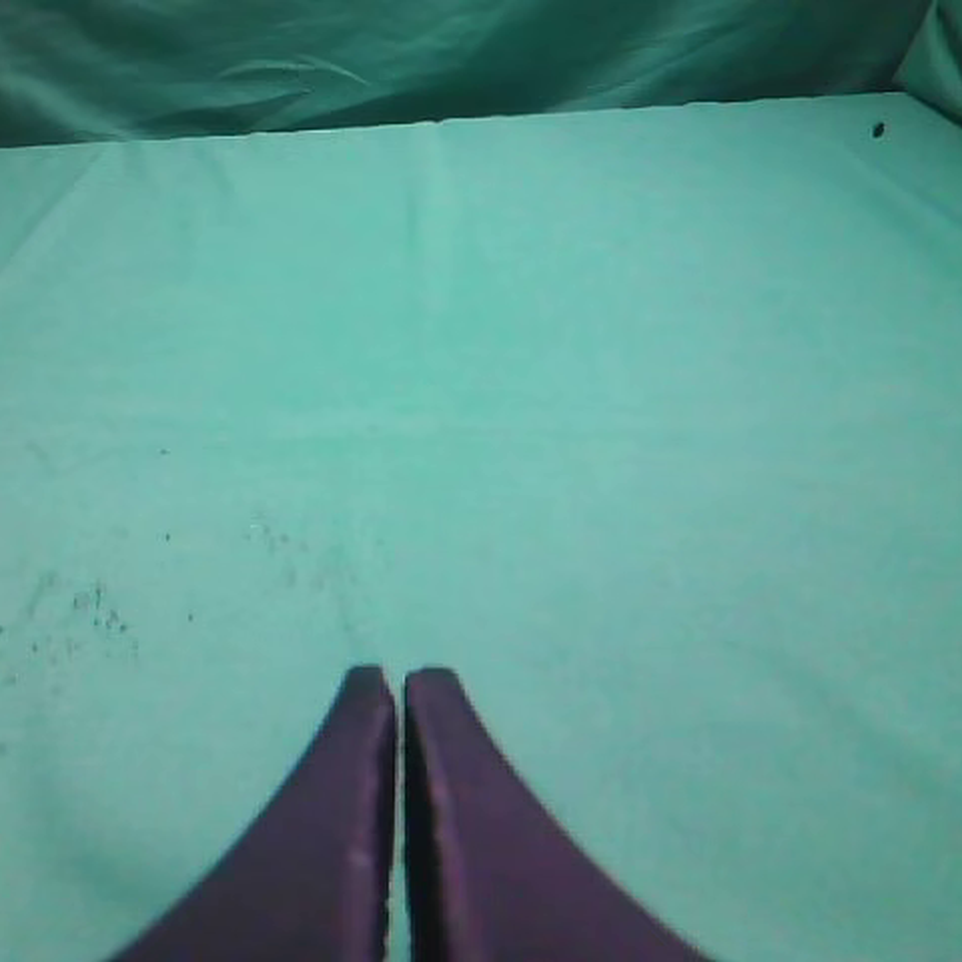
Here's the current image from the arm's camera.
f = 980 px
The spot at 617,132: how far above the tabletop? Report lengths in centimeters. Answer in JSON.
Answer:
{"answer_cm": 0.0}
